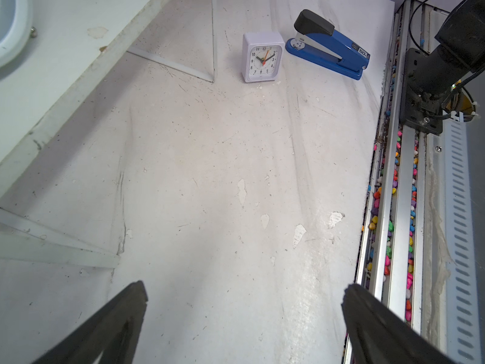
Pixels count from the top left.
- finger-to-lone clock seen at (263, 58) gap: 32.3 centimetres
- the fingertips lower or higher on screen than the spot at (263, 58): lower
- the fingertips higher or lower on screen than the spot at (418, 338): higher
